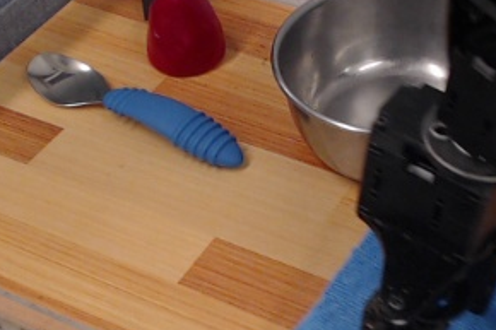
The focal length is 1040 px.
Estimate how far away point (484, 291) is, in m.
0.428
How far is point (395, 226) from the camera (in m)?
0.373
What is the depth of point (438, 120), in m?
0.345
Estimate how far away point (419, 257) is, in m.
0.365
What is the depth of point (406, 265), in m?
0.361
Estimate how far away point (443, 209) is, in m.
0.356
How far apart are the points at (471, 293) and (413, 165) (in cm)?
10.0
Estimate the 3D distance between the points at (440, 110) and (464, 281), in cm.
11.0
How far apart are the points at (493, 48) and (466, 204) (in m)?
0.055
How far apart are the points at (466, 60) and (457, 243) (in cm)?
7.0
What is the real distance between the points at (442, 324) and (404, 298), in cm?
2.2
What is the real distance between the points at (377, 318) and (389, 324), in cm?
1.5
